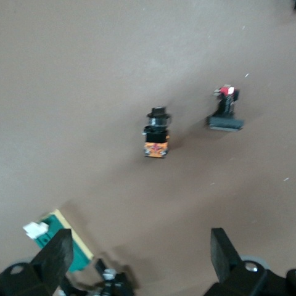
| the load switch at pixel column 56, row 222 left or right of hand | left |
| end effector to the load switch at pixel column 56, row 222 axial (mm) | 261 |
